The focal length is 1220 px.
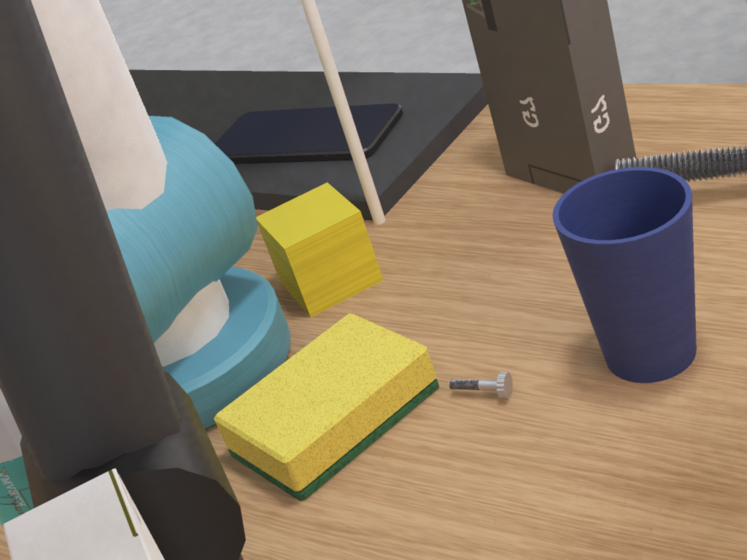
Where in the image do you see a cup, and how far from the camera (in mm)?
(636, 270), 579 mm

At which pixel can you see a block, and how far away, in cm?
[319, 249], 74.8 cm

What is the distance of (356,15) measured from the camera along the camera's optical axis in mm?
3641

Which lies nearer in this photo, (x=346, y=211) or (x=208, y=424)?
(x=208, y=424)

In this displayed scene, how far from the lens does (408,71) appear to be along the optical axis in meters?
3.205

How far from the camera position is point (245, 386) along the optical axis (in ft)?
2.293

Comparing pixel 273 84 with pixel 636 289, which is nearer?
pixel 636 289

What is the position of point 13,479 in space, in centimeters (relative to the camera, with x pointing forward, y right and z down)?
(53.4, -15.8, 8.7)

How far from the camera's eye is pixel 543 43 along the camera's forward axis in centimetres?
73.2

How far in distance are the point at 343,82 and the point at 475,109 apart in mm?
138

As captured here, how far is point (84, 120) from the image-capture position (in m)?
0.622

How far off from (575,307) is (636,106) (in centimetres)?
23.5

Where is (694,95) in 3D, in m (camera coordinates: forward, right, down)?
(0.861, 0.227, -0.131)

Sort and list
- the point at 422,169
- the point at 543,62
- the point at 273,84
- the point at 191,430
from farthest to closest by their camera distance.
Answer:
the point at 273,84
the point at 422,169
the point at 543,62
the point at 191,430

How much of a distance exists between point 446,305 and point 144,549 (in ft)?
1.296

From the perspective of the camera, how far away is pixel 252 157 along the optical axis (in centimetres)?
92.7

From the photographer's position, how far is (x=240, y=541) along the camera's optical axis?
45.3 centimetres

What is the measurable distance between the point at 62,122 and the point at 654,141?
52.7cm

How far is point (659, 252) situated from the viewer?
0.575 m
